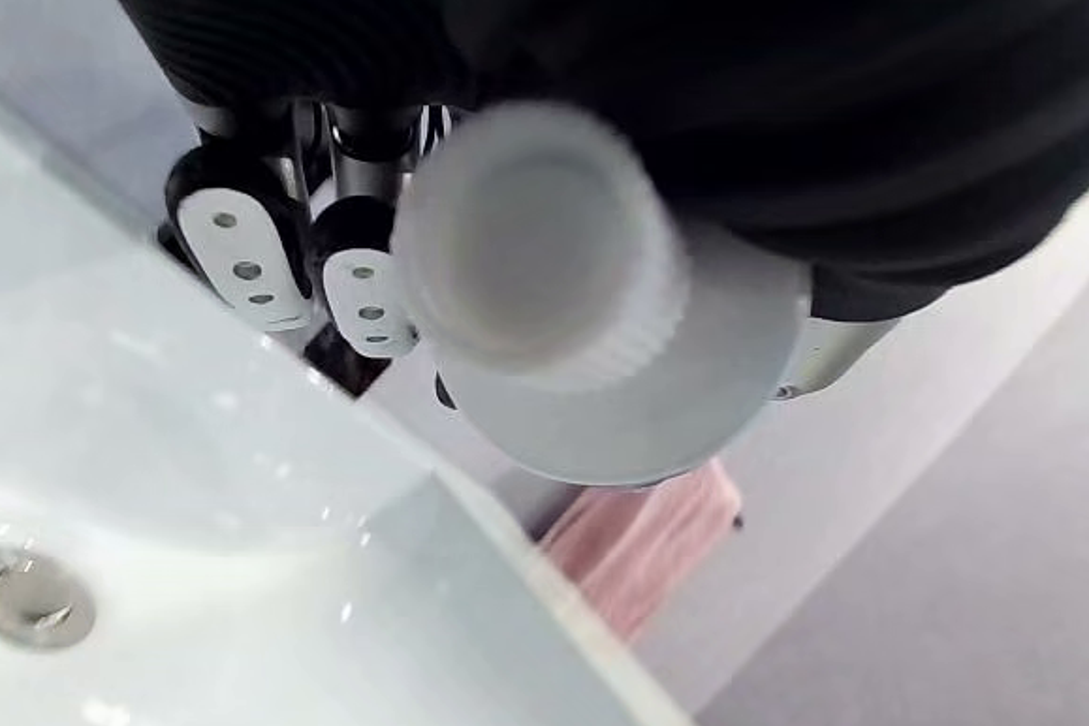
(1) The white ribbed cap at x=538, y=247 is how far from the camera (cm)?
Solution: I'd estimate 6.3 cm.
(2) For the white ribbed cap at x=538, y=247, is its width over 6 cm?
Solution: No.
